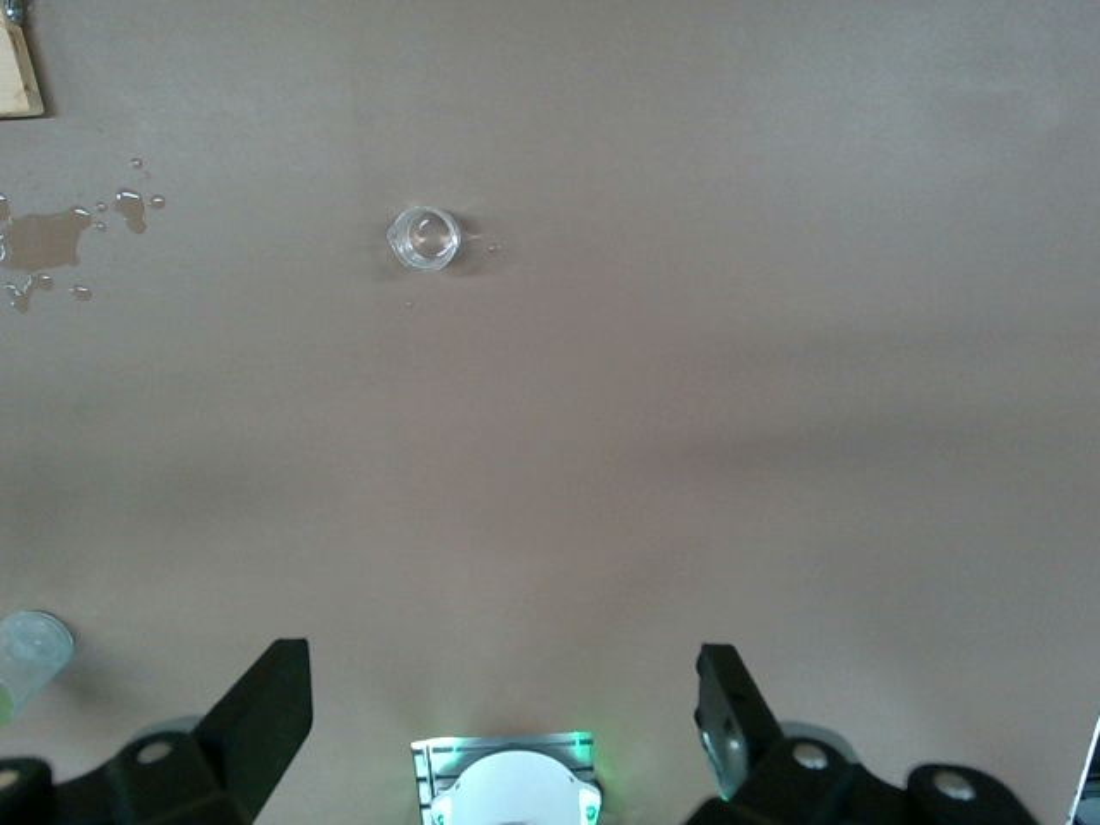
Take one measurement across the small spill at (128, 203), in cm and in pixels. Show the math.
Actual span ≈ 3.3 cm
Edge pixels: (126, 189), (132, 231)
Span in pixels = √((132 - 126)² + (231 - 189)²) = 42 px
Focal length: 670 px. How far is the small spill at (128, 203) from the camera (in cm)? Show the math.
Depth = focal length × actual span / span in pixels = 670 × 3.3 / 42 = 52.6 cm
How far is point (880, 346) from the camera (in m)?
0.60
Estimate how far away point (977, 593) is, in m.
0.69
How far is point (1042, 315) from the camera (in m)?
0.60
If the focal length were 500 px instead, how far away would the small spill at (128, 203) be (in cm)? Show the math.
Depth = focal length × actual span / span in pixels = 500 × 3.3 / 42 = 39.3 cm
